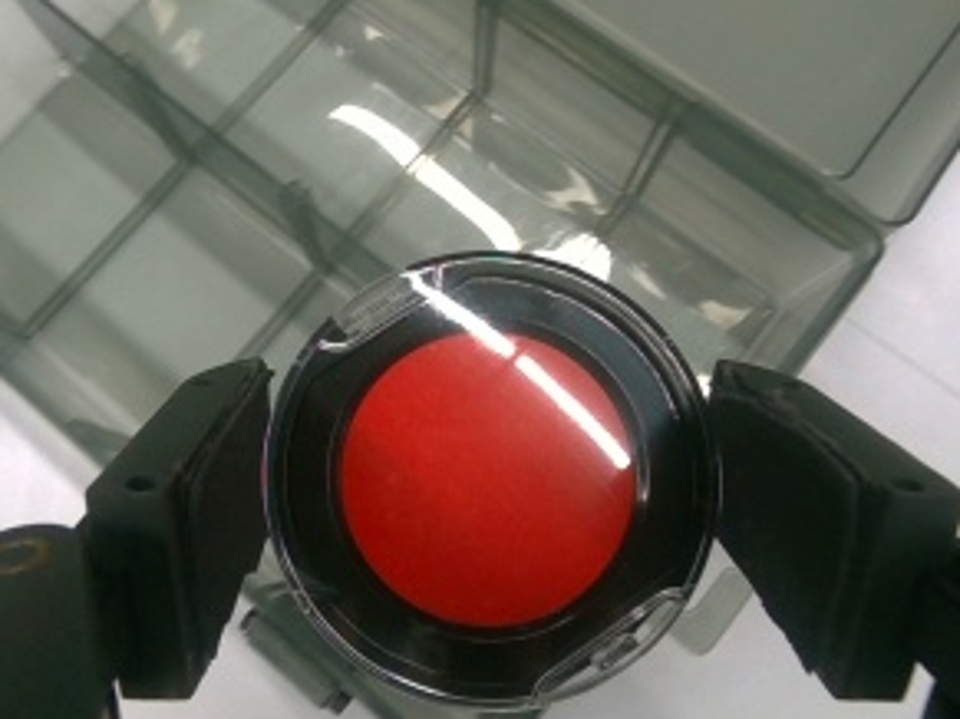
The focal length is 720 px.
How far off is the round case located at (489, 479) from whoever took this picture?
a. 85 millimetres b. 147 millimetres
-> a
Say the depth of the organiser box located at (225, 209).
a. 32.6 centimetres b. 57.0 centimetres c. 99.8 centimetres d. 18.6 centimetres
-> d
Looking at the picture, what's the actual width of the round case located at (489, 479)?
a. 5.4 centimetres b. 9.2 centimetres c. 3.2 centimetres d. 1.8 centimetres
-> a
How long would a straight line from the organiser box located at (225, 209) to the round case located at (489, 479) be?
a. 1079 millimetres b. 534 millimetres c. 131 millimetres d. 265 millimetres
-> c
